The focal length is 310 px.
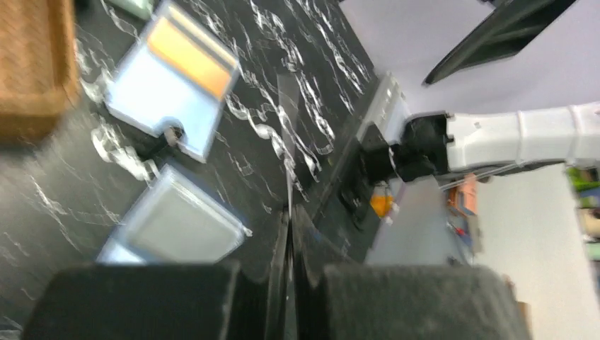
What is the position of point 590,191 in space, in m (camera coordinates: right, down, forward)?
(2.320, 0.146, 2.369)

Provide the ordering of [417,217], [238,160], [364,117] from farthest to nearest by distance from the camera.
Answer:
1. [417,217]
2. [364,117]
3. [238,160]

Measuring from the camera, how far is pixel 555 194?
7.694 ft

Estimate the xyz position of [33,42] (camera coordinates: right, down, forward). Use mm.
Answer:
(-195, -98, 226)

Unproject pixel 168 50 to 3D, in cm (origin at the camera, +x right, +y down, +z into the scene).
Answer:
(-12.4, -12.0, 29.8)

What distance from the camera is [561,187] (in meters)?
2.367

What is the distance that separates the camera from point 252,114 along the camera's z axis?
37.6 cm

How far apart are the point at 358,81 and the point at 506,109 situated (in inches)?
13.70

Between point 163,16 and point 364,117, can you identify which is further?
point 364,117

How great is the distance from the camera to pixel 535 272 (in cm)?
206.7

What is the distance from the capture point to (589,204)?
2332 millimetres

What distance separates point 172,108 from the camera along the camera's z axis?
0.291 m

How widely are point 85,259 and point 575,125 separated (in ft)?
1.706

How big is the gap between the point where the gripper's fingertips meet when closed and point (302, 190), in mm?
261

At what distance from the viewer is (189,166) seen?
0.299 meters

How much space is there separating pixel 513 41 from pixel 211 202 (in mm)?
267

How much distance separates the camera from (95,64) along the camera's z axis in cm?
25.8

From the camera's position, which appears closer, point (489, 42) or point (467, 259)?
point (489, 42)

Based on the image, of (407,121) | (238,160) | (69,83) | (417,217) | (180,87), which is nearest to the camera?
(69,83)

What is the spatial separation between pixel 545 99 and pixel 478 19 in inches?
8.75

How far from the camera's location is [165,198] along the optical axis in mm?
257

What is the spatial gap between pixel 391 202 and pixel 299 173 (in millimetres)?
240

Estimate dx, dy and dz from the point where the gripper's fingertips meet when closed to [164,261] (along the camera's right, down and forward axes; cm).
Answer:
(-10.4, 5.5, 9.9)

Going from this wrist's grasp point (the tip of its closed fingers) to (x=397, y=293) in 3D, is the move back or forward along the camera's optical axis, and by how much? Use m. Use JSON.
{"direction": "back", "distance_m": 0.118}

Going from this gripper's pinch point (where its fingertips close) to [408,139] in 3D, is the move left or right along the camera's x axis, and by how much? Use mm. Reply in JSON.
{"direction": "right", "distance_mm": 172}

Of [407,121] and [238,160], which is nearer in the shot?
[238,160]

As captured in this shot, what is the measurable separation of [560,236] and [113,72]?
2.857m
